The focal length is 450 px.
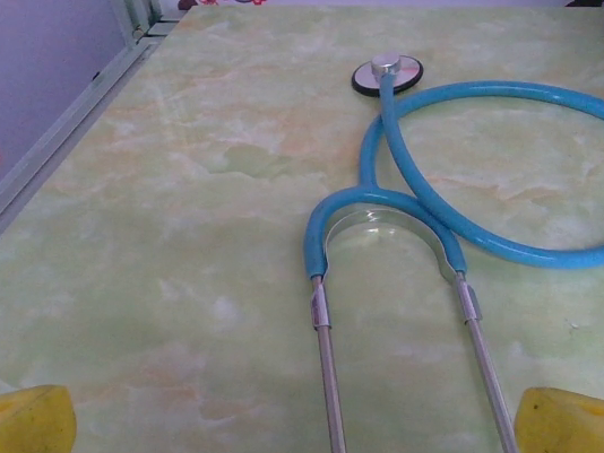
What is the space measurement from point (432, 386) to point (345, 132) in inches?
6.27

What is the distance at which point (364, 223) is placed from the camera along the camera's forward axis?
215 mm

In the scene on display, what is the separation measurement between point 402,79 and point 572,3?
0.647 ft

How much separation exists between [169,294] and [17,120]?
22.3 cm

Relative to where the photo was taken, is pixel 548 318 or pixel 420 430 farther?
pixel 548 318

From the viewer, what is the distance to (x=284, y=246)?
210 mm

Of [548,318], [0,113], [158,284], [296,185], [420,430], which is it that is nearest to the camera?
[420,430]

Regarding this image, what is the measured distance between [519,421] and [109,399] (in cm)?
14.0

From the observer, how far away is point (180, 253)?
21.1 centimetres

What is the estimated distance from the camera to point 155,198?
0.24m

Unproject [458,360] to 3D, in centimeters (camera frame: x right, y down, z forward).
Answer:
(5.8, 5.0, 16.5)

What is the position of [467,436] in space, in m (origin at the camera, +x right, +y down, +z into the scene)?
(0.055, 0.070, 0.146)

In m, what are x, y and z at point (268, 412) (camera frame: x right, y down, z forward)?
(-0.012, 0.067, 0.156)

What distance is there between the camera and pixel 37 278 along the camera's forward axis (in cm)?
20.6

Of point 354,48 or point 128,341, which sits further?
point 354,48

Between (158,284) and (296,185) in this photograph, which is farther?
(296,185)

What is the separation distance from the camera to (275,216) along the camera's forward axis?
0.22 m

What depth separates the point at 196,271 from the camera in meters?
0.20

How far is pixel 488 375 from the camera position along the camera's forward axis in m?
0.16

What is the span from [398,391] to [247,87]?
0.23 metres

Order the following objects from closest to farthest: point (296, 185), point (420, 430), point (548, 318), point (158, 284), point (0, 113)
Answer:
point (420, 430)
point (548, 318)
point (158, 284)
point (296, 185)
point (0, 113)

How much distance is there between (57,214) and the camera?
0.24 m

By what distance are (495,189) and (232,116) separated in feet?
0.54
